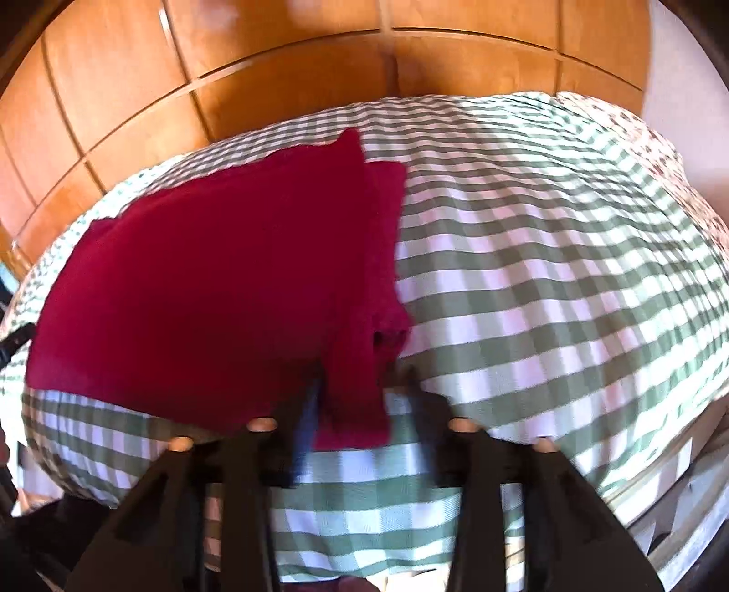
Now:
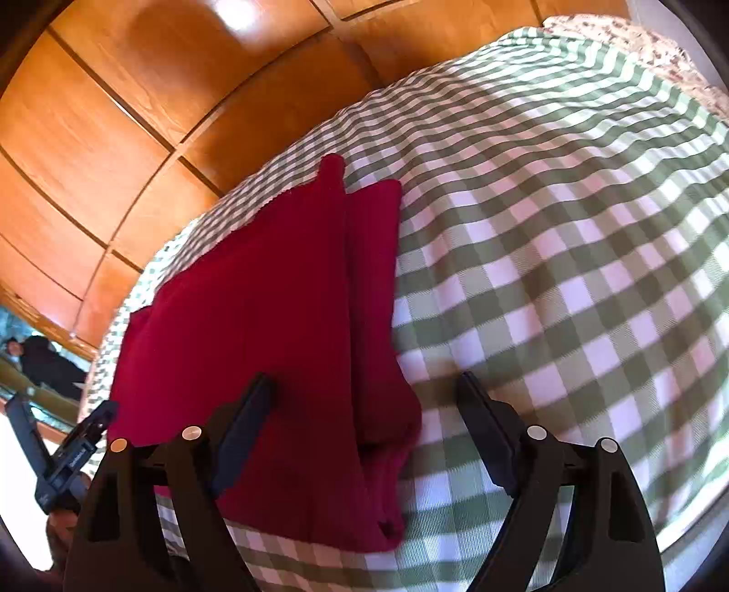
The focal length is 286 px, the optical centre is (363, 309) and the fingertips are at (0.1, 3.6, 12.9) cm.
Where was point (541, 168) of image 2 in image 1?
[521, 192]
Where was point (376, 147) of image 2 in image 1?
[386, 140]
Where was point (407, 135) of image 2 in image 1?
[416, 139]
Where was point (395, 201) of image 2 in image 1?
[401, 180]
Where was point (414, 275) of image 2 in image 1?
[411, 229]
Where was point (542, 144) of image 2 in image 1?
[524, 179]
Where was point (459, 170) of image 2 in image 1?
[456, 176]
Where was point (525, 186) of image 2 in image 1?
[507, 200]
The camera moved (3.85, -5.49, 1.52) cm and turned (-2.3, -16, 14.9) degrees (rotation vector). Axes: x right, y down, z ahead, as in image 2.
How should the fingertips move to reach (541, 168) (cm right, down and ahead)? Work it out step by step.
In image 1: (521, 192)
Lens distortion: too large to triangulate
Depth ≈ 14.9 cm
Right of the camera ≈ 12.1 cm
Down from the camera ≈ -9.6 cm
From the fingertips = (right, down, depth) - fingertips = (12.1, -9.6, 14.9) - (0.1, 3.6, 12.9) = (12.0, -13.2, 2.0) cm
Between the fingers? no
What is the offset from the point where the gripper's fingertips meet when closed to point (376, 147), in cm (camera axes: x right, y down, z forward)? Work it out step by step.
In image 1: (386, 140)
Lens distortion: too large to triangulate
Depth ≈ 25.3 cm
Right of the camera ≈ 1.3 cm
Down from the camera ≈ -16.1 cm
From the fingertips = (right, down, depth) - fingertips = (1.3, -16.1, 25.3) - (0.1, 3.6, 12.9) = (1.2, -19.7, 12.4) cm
Between the fingers? no
